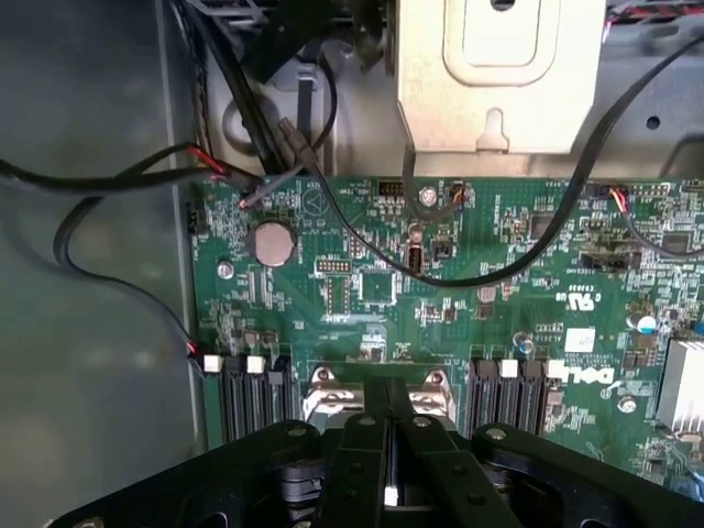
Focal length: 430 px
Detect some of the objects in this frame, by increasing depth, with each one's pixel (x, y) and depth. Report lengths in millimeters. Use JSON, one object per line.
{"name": "silver metal screw", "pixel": [495, 433], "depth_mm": 103}
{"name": "black cable", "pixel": [70, 222], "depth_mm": 119}
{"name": "black cable", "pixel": [595, 142], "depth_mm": 166}
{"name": "black cable", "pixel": [646, 242], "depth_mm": 180}
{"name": "black cable", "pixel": [408, 189], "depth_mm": 191}
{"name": "silver metal screw", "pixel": [428, 196], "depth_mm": 192}
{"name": "black memory slot", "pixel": [532, 378], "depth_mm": 195}
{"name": "black cable", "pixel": [256, 124], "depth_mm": 195}
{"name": "black cable", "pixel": [196, 66], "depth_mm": 197}
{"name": "green circuit board", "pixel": [600, 310], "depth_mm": 201}
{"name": "silver metal screw", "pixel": [224, 267], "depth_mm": 208}
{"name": "silver metal screw", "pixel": [626, 405], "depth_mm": 209}
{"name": "black memory slot", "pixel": [471, 378], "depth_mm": 209}
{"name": "black memory slot", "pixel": [508, 393], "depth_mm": 209}

